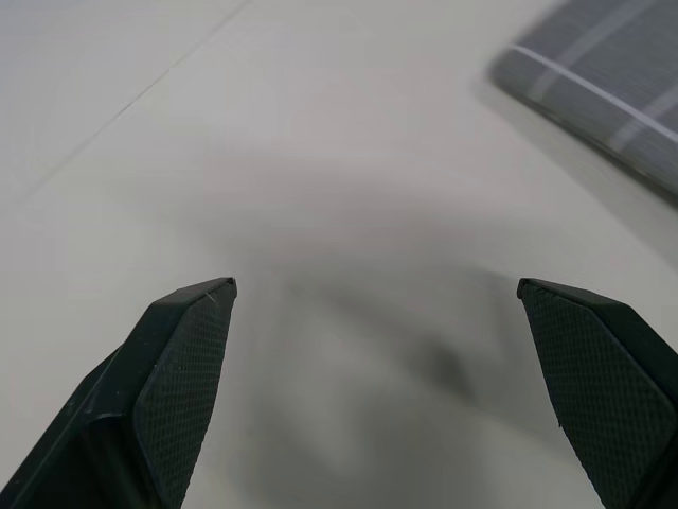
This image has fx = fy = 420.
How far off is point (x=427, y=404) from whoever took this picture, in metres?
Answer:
around 0.106 m
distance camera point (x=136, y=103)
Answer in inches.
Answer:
around 8.6 in
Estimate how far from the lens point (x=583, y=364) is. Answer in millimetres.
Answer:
around 75 mm
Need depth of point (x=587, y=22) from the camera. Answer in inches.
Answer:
around 5.5 in
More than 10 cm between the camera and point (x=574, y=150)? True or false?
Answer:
true
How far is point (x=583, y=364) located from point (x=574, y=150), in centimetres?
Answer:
around 8.6 cm
